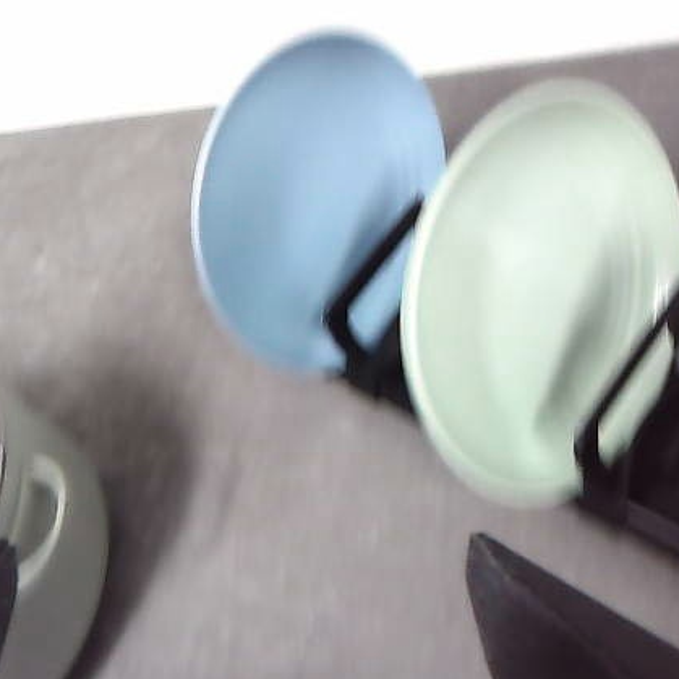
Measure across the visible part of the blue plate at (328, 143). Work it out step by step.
True size: about 18.9 cm
Edges: (233, 330), (378, 45)
Apparent size = sqrt((378 - 233)^2 + (330 - 45)^2) = 320 px
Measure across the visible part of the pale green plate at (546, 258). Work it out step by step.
True size: about 19.8 cm
Edges: (446, 457), (626, 104)
Apparent size = sqrt((626 - 446)^2 + (457 - 104)^2) = 396 px
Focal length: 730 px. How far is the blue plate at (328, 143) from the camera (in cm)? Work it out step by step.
Depth = focal length * true size / apparent size = 730 * 18.9 / 320 = 43.1 cm
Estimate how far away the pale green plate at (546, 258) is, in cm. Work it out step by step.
Depth = focal length * true size / apparent size = 730 * 19.8 / 396 = 36.5 cm
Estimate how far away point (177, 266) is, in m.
0.644
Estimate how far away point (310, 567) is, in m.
0.454
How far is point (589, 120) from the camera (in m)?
0.365
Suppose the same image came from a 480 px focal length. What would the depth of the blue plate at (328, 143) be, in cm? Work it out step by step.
Depth = focal length * true size / apparent size = 480 * 18.9 / 320 = 28.4 cm
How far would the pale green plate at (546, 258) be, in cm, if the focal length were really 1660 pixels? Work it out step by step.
Depth = focal length * true size / apparent size = 1660 * 19.8 / 396 = 83.0 cm
